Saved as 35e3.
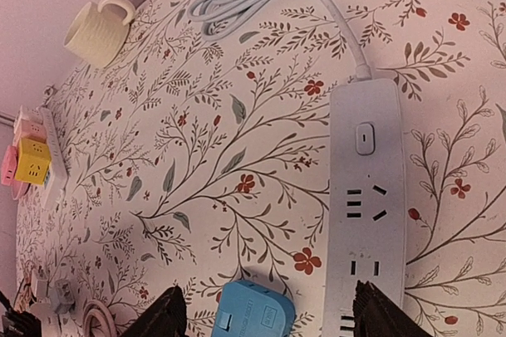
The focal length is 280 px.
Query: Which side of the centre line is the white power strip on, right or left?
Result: right
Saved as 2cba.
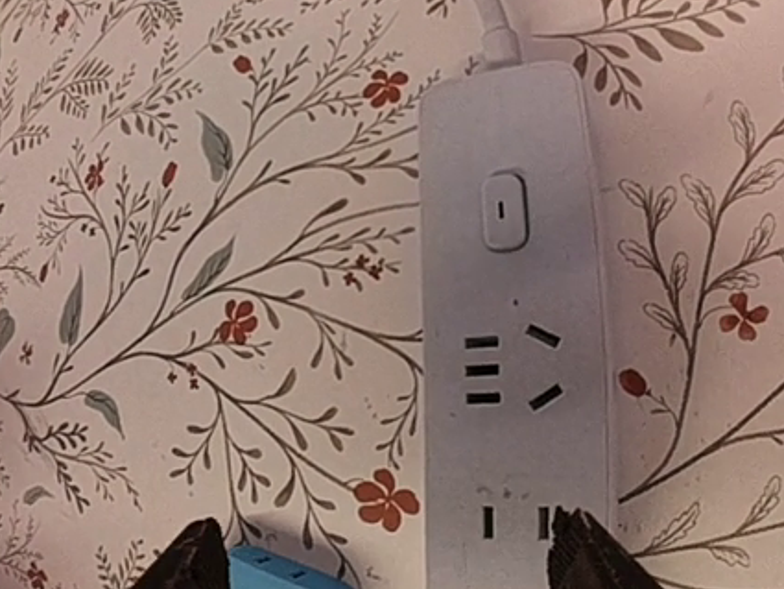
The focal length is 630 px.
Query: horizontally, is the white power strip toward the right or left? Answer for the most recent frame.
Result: right
